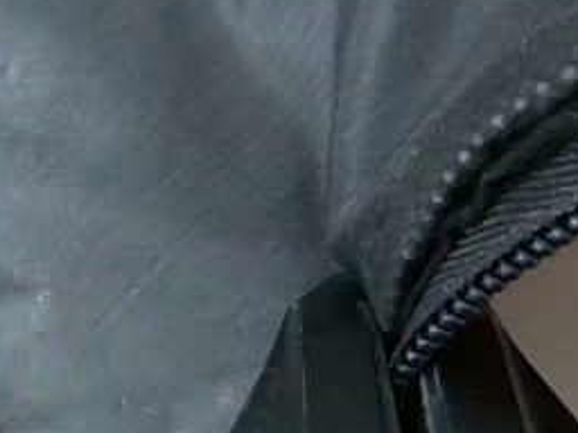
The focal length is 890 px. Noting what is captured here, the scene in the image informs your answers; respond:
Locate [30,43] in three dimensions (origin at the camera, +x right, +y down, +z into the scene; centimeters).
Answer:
(-3.3, -2.2, 11.6)

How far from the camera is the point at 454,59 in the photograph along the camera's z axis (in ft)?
0.29

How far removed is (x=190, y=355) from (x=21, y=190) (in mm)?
31

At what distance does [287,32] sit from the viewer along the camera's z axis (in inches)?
3.95

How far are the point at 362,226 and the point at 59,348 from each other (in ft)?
0.15

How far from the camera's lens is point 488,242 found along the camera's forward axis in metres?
0.07

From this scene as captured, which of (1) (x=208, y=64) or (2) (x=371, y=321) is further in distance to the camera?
(1) (x=208, y=64)

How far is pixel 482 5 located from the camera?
0.289 ft

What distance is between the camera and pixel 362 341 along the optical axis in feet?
0.24

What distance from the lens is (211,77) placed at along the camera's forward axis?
4.16 inches

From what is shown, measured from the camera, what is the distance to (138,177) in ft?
0.35

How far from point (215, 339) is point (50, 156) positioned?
0.104 ft

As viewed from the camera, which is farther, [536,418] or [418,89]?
[418,89]

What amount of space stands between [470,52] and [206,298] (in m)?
0.04

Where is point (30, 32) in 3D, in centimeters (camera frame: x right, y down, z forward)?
(-3.4, -2.4, 11.6)

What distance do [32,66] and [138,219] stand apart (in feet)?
0.09

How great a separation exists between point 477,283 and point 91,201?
5.8cm

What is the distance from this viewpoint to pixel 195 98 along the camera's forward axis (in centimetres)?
10.6

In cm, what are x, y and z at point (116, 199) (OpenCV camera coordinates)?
(-2.1, -0.2, 10.9)

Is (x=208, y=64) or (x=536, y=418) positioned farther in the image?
(x=208, y=64)

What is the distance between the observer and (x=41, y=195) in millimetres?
114
